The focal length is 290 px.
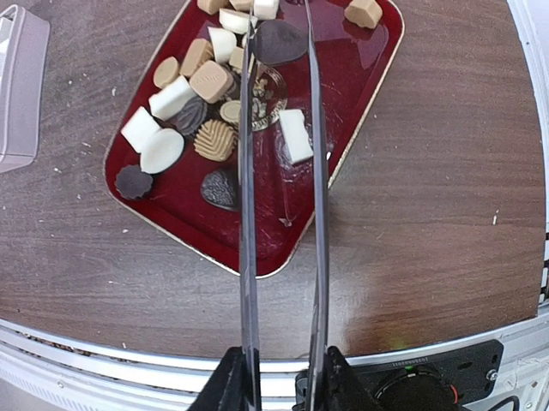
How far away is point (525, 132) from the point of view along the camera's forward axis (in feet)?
0.622

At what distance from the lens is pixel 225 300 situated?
8.84 inches

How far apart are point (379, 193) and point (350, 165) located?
0.100ft

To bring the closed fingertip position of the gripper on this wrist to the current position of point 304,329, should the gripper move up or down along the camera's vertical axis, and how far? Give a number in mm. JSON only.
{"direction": "down", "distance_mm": 48}

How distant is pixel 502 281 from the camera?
20.0 cm

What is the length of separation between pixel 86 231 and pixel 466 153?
341 mm

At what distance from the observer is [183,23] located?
197mm

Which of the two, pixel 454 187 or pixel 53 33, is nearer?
pixel 454 187

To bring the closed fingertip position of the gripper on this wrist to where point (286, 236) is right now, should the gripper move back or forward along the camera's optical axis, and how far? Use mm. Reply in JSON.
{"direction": "forward", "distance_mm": 121}

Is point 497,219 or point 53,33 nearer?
point 497,219

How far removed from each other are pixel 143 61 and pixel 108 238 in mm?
162

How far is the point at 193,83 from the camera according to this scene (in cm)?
18.9

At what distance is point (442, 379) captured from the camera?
0.659ft

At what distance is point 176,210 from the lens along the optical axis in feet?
0.722

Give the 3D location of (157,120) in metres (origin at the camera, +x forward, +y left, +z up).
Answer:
(0.205, 0.094, 0.064)

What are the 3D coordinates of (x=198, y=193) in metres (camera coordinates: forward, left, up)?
(0.217, 0.061, 0.008)

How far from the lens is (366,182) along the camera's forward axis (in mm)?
208

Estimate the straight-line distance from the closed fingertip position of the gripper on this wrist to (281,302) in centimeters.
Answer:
13.0

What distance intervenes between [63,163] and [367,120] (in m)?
0.281

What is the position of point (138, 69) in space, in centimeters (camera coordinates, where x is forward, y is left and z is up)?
(21.9, 12.4, 11.8)

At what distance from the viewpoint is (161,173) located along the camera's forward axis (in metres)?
0.219

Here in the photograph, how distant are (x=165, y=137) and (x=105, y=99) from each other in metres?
0.093

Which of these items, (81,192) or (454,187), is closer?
(454,187)

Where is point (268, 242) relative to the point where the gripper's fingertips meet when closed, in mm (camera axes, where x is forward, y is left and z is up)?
(123, 9, 25)

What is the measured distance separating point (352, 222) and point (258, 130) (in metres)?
0.096
